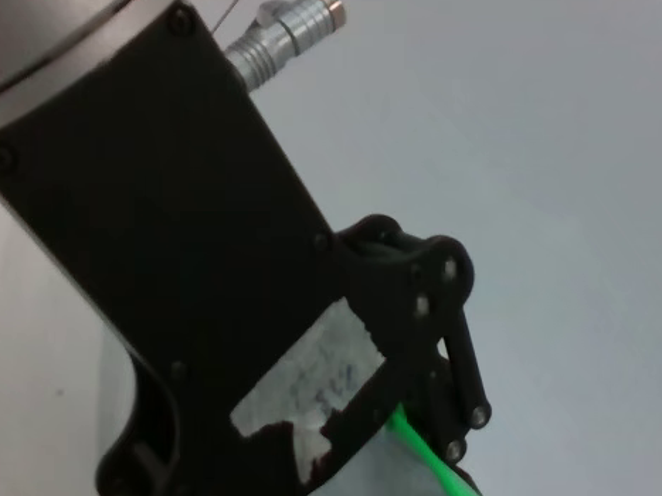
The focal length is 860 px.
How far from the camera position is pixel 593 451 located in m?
0.426

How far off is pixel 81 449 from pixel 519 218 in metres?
0.250

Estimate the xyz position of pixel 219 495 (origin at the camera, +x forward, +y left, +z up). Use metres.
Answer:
(0.163, 0.021, -0.047)

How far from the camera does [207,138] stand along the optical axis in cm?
14.5

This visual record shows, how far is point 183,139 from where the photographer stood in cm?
14.4

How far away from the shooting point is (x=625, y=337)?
0.418 metres

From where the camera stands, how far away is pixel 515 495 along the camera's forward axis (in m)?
0.449

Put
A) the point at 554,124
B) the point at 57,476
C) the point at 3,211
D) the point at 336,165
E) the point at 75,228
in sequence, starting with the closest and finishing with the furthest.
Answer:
the point at 75,228, the point at 57,476, the point at 3,211, the point at 554,124, the point at 336,165

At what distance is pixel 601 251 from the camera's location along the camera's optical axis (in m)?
0.425

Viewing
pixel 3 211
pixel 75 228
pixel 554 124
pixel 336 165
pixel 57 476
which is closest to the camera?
pixel 75 228

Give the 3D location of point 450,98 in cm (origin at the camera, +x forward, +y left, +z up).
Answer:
(48.7, -6.7, 8.5)

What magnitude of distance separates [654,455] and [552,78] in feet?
0.636

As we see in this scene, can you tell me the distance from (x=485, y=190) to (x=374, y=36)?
12.6 centimetres

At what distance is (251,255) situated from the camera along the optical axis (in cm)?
15.3

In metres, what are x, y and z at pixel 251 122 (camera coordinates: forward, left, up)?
(0.148, 0.014, 0.022)

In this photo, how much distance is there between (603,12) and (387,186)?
15.1 cm

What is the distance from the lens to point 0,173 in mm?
133

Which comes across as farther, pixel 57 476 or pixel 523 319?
pixel 523 319

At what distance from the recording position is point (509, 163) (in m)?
0.459

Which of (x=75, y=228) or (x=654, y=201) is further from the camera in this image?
(x=654, y=201)

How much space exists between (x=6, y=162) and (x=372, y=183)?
0.390 metres

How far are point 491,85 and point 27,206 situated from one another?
1.214 ft
